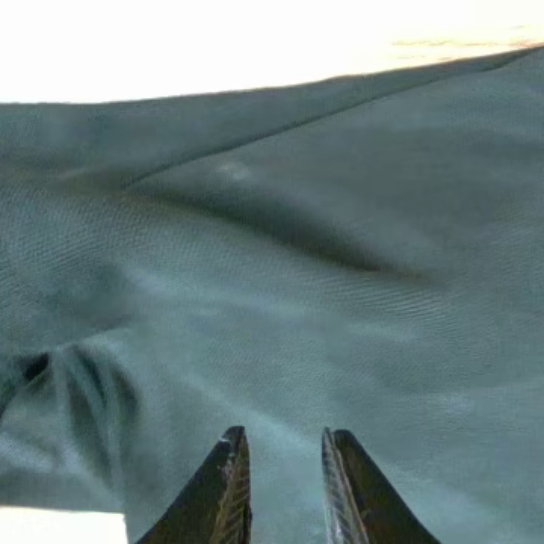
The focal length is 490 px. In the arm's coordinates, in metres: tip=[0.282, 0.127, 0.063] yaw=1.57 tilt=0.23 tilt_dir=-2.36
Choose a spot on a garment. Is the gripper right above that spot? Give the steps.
Garment: at (298, 259)
Going straight down, the gripper lands at: (331, 320)
Error right in the image ≈ -0.011 m
Error up in the image ≈ 0.021 m
Image right, in the arm's axes = (cos(yaw), sin(yaw)) = (cos(1.57), sin(1.57)) = (0.001, 1.000)
Image up, in the arm's axes = (-sin(yaw), cos(yaw)) = (-1.000, 0.001)
Move = error right * image right + error up * image up = -0.011 * (0.001, 1.000) + 0.021 * (-1.000, 0.001) = (-0.021, -0.011) m
New position = tip + move = (0.282, 0.127) + (-0.021, -0.011) = (0.261, 0.116) m
Length of the move = sqrt((-0.021)^2 + (-0.011)^2) = 0.024 m
Lined up (within 0.02 m)? 0.024 >= 0.02, so no
